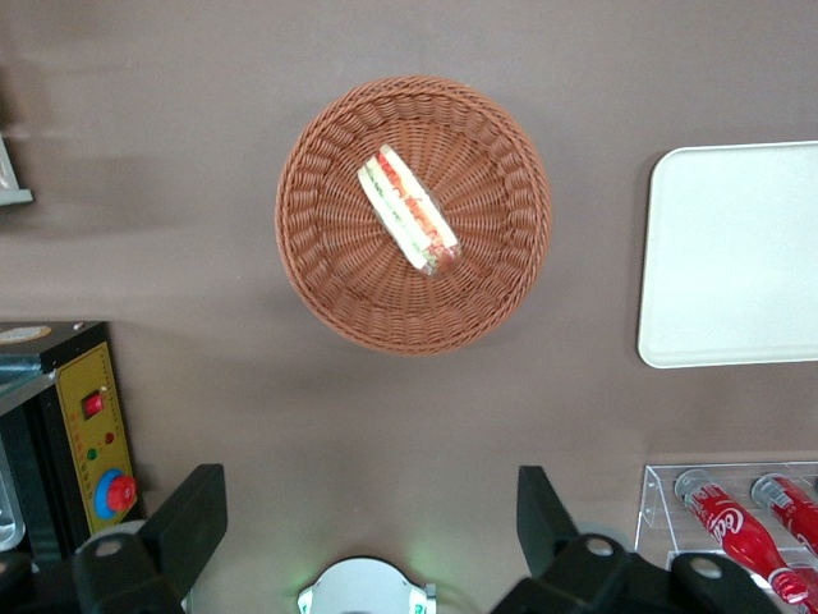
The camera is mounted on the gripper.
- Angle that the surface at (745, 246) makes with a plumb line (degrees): 90 degrees
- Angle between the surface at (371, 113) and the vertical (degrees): 29 degrees
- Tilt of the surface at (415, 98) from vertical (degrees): 26 degrees
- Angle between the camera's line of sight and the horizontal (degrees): 74 degrees
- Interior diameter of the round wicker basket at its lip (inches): 10.8 inches
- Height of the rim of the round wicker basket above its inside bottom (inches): 1.7 inches
